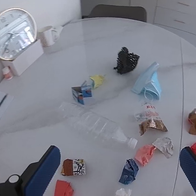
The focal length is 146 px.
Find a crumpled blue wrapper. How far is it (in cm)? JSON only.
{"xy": [129, 172], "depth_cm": 33.4}
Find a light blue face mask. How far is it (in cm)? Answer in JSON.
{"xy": [149, 82], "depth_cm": 42.9}
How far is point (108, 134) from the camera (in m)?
0.36
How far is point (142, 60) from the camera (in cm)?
61.6
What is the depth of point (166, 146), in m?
0.36
